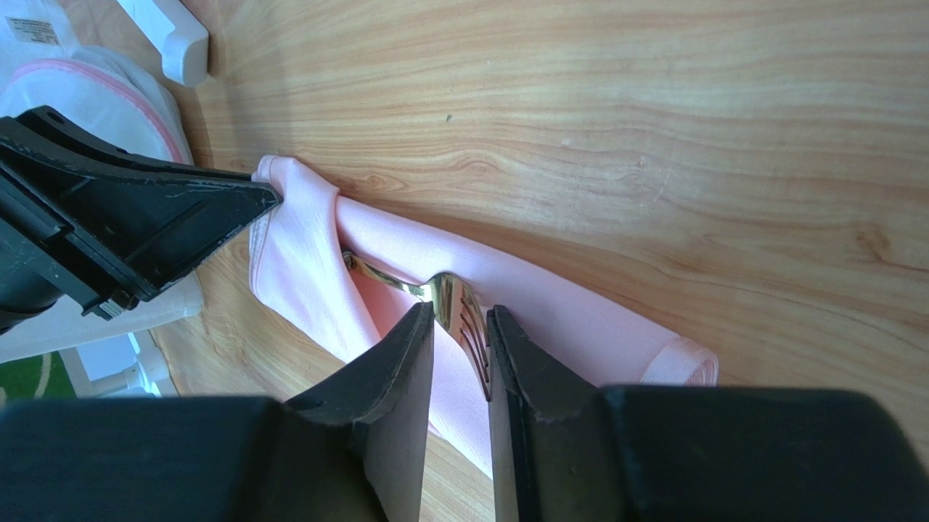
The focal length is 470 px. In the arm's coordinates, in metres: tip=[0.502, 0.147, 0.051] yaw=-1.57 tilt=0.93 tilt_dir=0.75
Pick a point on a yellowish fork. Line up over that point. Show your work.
Yellowish fork: at (452, 294)
Spot straight below the gripper: (479, 304)
Error right in the picture ≈ -0.012 m
Error up in the picture ≈ 0.001 m
Picture right, in the arm's axes = (cos(yaw), sin(yaw)) = (cos(-1.57), sin(-1.57)) = (0.001, -1.000)
Picture up, in the arm's axes = (-sin(yaw), cos(yaw)) = (1.000, 0.001)
Move = error right · picture right + error up · picture up = -0.012 · (0.001, -1.000) + 0.001 · (1.000, 0.001) = (0.001, 0.012) m
Goal = tip + move = (0.502, 0.147) + (0.001, 0.012) = (0.503, 0.159) m
Distance to move = √(0.001² + 0.012²) = 0.012 m
Lined up to begin with (within 0.02 m)? 0.012 < 0.02, so yes
